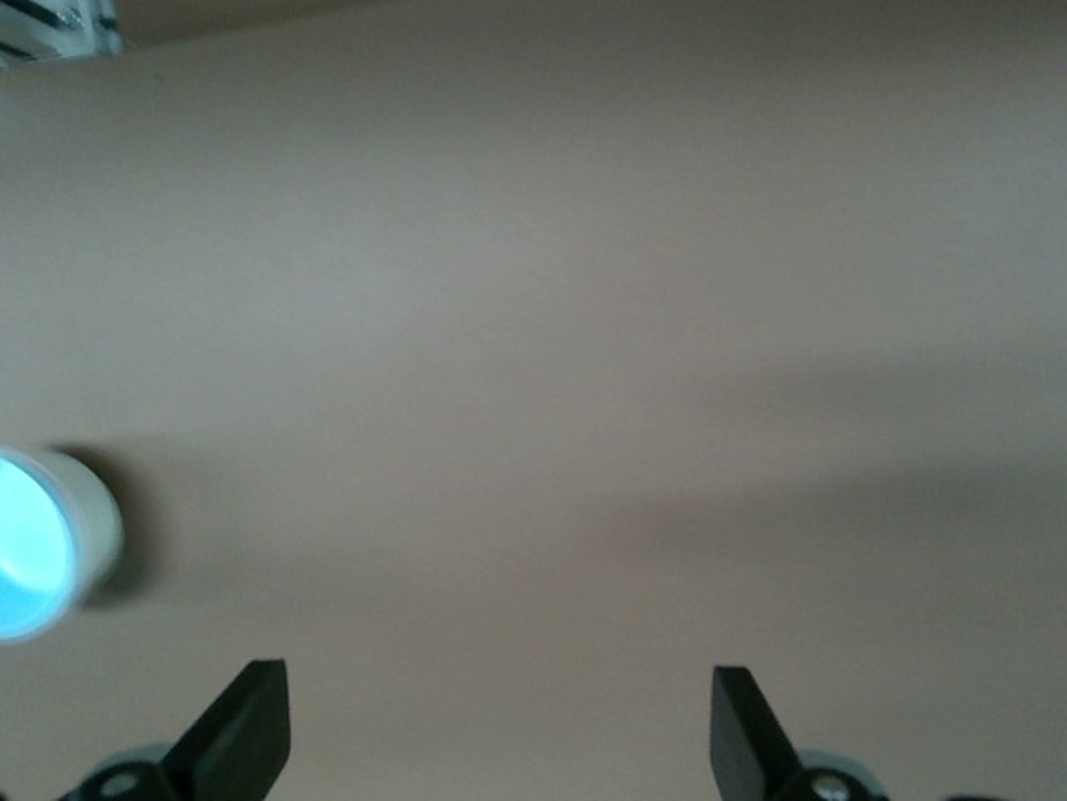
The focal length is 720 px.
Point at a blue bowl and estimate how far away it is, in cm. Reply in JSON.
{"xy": [8, 541], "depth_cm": 49.2}
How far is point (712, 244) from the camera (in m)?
0.43
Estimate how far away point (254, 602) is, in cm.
49.8
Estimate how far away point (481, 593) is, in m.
0.48
